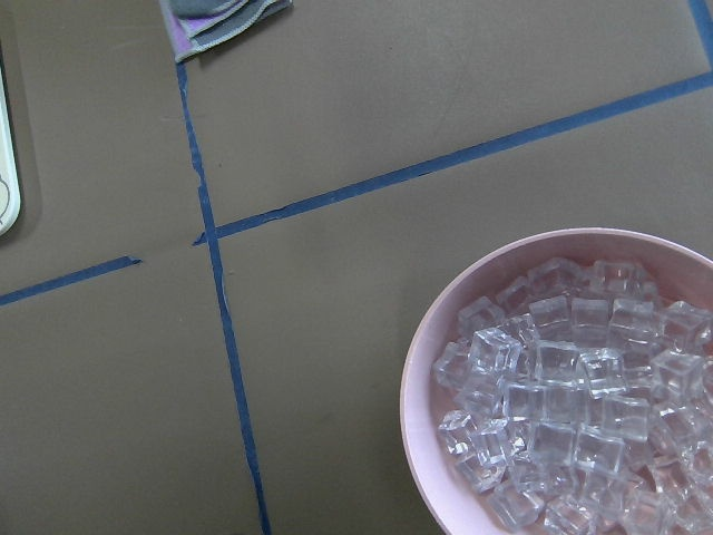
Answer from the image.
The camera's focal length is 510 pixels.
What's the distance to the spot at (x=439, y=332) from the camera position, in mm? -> 323 mm.
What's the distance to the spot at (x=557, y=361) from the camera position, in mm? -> 313 mm.
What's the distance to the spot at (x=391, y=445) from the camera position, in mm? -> 393 mm.
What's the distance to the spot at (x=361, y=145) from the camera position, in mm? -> 418 mm.
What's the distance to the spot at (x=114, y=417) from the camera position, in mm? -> 463 mm.
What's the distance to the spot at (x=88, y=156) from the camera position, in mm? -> 494 mm.
